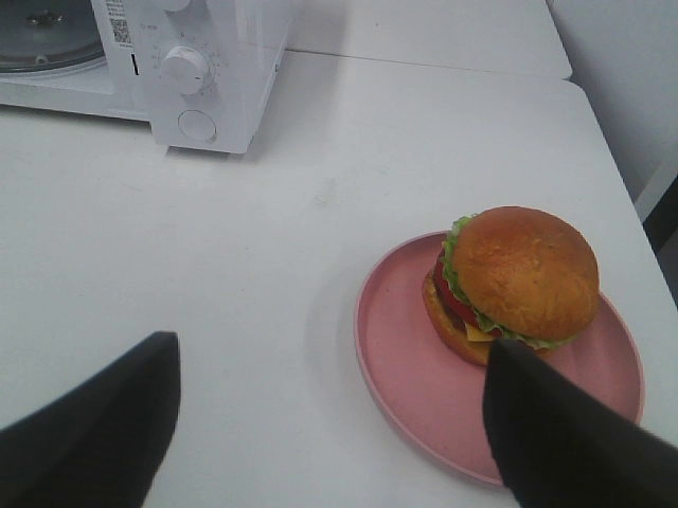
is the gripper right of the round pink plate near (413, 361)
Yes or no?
No.

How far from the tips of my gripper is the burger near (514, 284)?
Roughly 245 millimeters.

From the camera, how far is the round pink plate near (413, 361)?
The camera is 384 millimeters from the round pink plate near (413, 361).

